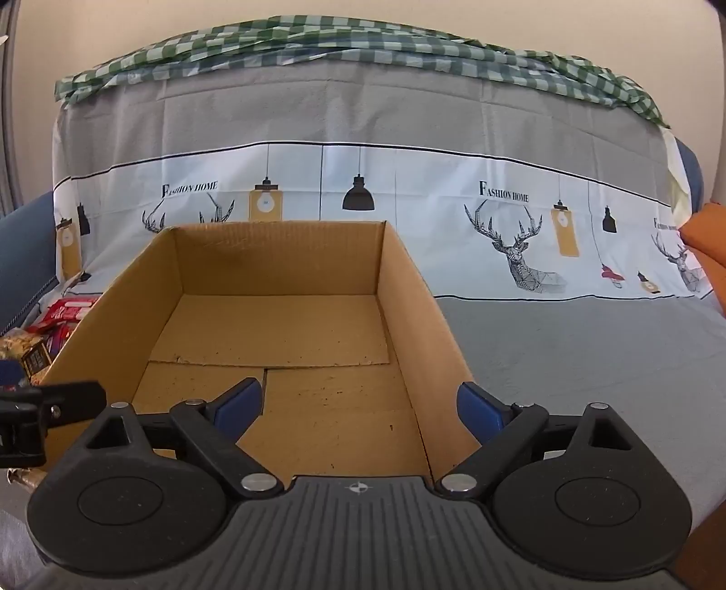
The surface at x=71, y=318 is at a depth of 38cm.
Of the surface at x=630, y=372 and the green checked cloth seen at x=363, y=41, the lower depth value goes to the surface at x=630, y=372.
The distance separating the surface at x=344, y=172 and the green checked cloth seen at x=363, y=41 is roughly 27cm.
